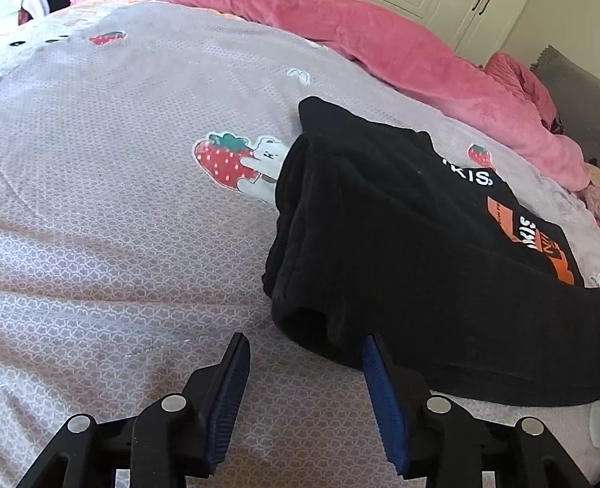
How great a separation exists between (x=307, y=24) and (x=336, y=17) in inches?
2.49

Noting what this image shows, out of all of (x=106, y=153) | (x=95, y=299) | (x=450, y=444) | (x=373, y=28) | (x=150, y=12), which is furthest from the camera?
(x=373, y=28)

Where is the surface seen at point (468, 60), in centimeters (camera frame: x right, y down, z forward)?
(149.2, -167.2, 230.6)

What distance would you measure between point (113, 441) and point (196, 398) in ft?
0.085

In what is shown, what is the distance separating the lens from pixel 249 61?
370mm

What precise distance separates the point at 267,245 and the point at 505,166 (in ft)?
1.695

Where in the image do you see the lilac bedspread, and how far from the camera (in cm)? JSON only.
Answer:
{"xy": [92, 180], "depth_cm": 16.8}

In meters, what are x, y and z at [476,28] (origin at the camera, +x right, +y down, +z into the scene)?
(1.506, -1.899, 2.076)

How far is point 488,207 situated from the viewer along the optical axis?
0.327 metres

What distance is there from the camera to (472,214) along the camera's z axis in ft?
0.919

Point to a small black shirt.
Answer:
(416, 255)

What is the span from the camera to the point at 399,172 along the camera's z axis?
256 mm

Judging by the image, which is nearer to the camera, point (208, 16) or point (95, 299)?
point (95, 299)

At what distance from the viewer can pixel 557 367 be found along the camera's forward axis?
0.168m

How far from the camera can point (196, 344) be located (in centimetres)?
12.7

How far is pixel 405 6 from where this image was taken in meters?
2.034

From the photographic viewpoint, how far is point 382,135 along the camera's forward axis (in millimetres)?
292

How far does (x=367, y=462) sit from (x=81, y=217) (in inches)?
7.24

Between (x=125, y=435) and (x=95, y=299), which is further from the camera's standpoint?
(x=95, y=299)
